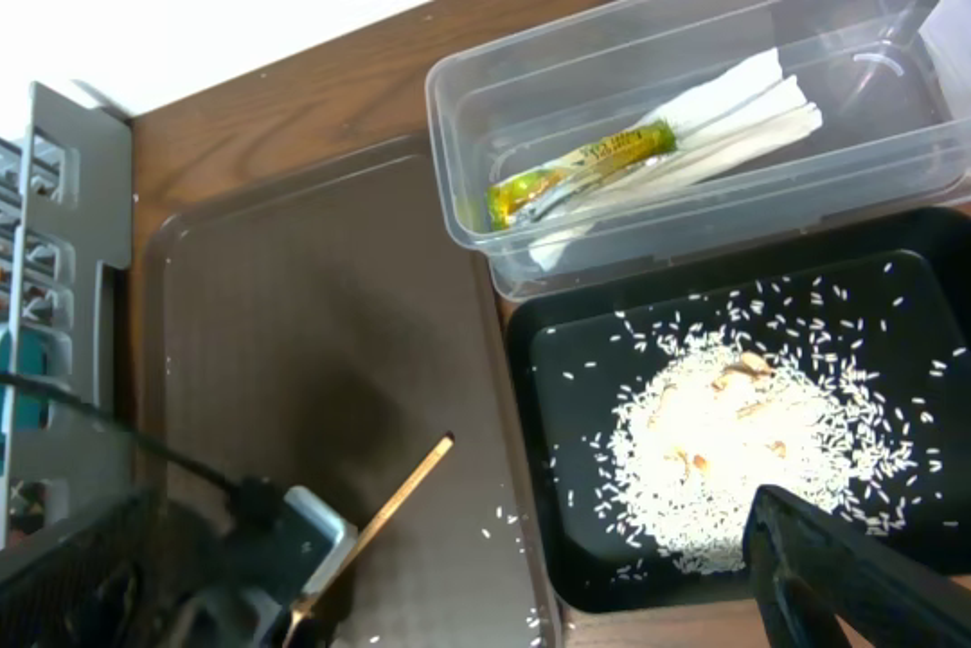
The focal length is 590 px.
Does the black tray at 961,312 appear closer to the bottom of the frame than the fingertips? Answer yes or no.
no

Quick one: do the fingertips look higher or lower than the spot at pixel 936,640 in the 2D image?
higher

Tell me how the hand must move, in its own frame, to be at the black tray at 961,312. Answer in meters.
right: 0.296 m, down: 0.064 m, forward: 0.238 m

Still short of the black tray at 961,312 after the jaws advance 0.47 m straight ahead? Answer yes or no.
no

